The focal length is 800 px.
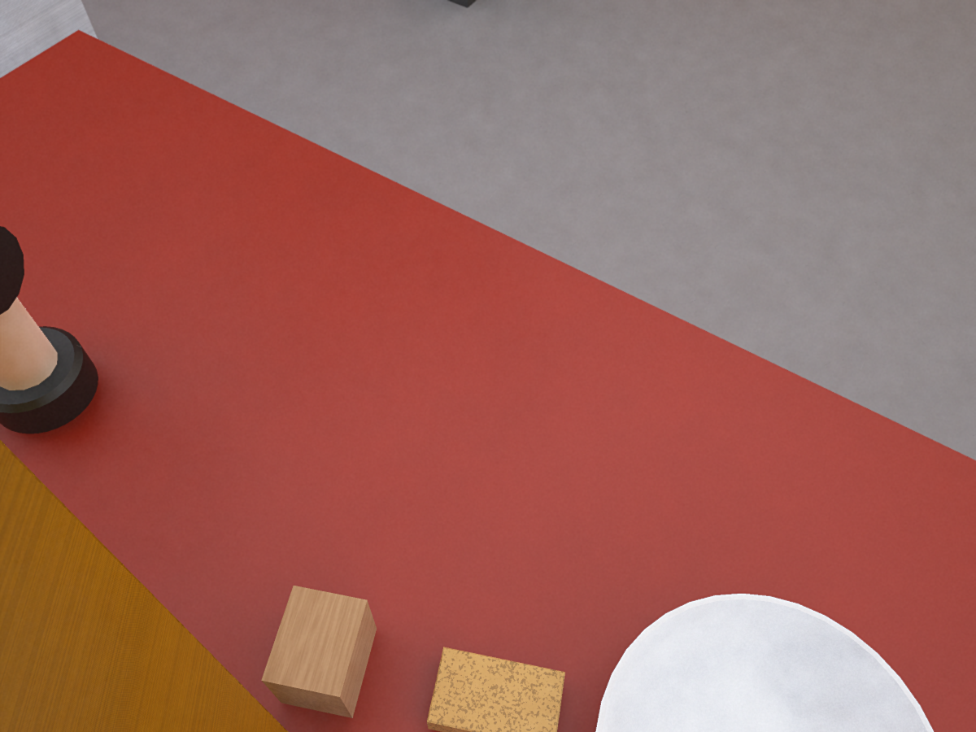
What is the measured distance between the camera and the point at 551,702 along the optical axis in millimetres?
432

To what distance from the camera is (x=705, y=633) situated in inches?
17.44

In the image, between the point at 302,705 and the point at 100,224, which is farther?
the point at 100,224

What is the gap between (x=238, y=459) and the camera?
0.535 meters

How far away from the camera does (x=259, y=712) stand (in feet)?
1.148

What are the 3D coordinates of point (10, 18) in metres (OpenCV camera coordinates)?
(-0.912, -0.664, 1.536)

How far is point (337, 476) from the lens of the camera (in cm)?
52.9

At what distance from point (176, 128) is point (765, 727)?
66.0 centimetres

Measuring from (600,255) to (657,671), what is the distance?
1182mm

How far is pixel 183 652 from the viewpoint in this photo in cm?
25.7

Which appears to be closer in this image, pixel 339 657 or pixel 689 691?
pixel 339 657

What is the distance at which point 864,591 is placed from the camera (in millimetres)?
491

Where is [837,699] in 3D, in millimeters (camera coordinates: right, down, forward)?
(188, 180, 433)

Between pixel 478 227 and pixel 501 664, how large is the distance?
0.353 meters

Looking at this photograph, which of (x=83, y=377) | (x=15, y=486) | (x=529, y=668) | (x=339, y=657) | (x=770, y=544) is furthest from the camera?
(x=83, y=377)

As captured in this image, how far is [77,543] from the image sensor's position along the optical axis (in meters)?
0.189

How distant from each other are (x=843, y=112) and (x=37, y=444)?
1790 millimetres
